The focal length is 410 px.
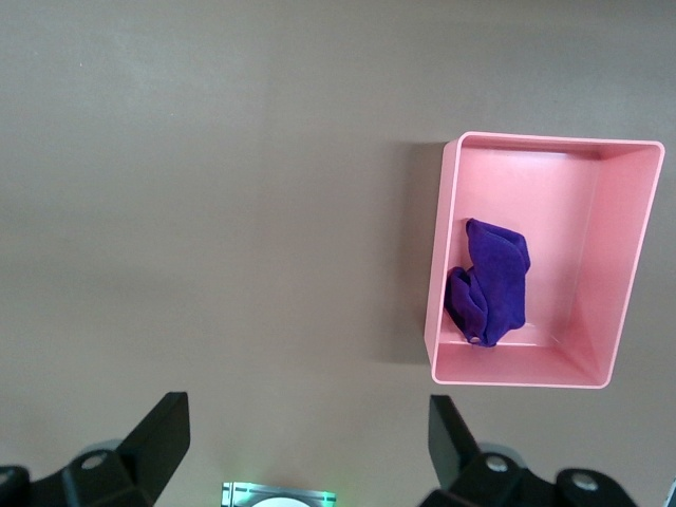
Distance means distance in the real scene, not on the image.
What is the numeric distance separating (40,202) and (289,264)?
0.36 metres

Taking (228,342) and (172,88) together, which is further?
(228,342)

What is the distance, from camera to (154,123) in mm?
550

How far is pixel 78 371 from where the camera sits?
2.113 ft

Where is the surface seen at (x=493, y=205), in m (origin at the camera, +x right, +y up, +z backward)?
(0.219, 0.071, -0.583)

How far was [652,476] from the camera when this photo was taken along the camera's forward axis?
2.305ft

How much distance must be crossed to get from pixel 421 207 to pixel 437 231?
0.04 metres

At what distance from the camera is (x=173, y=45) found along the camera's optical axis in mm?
526

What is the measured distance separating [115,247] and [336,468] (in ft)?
1.66

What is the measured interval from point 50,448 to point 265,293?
0.47 meters

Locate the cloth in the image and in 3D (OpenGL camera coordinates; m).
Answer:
(491,280), at (0.206, -0.034, -0.556)

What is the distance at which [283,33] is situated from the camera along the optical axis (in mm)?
524

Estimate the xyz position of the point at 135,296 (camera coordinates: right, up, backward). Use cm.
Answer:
(-30.9, -6.2, -61.2)

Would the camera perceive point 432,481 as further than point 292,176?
Yes

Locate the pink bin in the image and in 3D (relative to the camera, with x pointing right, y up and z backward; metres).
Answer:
(624,264), at (0.359, -0.012, -0.512)

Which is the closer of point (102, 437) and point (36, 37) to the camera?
point (36, 37)

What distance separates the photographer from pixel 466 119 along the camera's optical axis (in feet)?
1.81

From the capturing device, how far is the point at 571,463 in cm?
69.5

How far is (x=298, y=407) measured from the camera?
0.66 m
